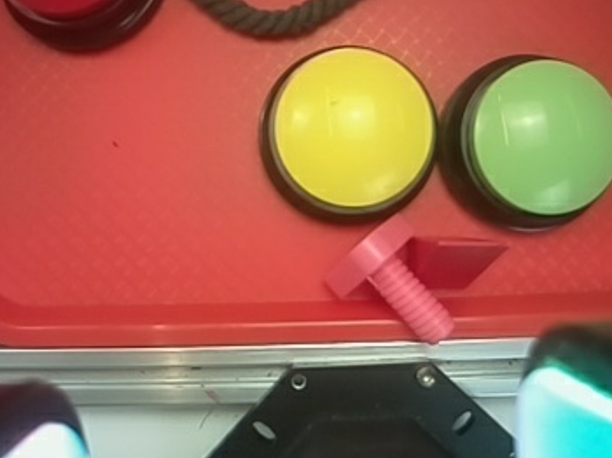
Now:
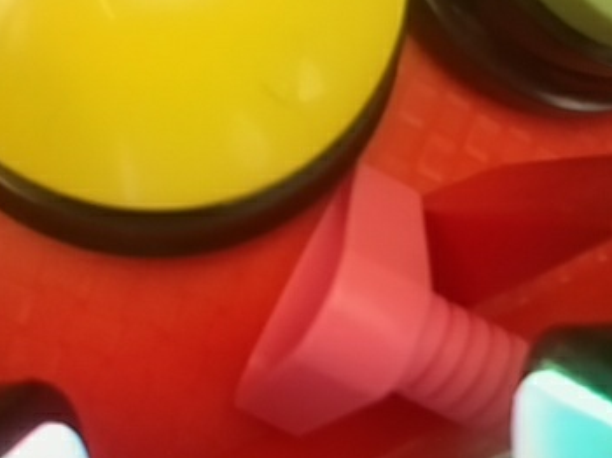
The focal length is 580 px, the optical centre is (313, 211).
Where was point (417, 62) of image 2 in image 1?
[439, 181]
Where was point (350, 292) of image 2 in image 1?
[369, 239]
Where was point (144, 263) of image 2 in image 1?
[306, 218]
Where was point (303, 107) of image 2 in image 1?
[378, 182]
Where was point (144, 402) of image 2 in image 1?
[286, 268]
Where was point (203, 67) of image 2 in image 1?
[352, 160]
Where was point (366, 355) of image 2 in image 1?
[366, 259]
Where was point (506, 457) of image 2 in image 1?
[412, 343]
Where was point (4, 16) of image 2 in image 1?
[302, 128]
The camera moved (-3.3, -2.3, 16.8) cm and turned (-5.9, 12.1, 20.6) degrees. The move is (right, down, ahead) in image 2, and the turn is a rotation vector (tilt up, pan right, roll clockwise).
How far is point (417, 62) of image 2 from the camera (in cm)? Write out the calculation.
Match in image 1: (439, 181)
Lens distortion: small
Without the rotation = (439, 181) rotated by (5.9, -12.1, -20.6) degrees = (289, 102)
Parallax in x = 289 - 417 = -128 px
Pixels from centre = 289 - 313 = -24 px
Depth = (focal length × move right - pixels from centre × move ahead) / parallax = (580 × (-3.3) - (-24) × 16.8) / (-128) = (-1914 - (-403.2)) / (-128) = -1510.8 / (-128) = 11.8 cm
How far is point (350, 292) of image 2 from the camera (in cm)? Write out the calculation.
Match in image 1: (369, 239)
Lens distortion: small
Without the rotation = (369, 239) rotated by (5.9, -12.1, -20.6) degrees = (244, 181)
Parallax in y = 181 - 292 = -111 px
Pixels from centre = 181 - 211 = -30 px
Depth = (focal length × move down - pixels from centre × move ahead) / parallax = (580 × (-2.3) - (-30) × 16.8) / (-111) = (-1334 - (-504)) / (-111) = -830 / (-111) = 7.5 cm
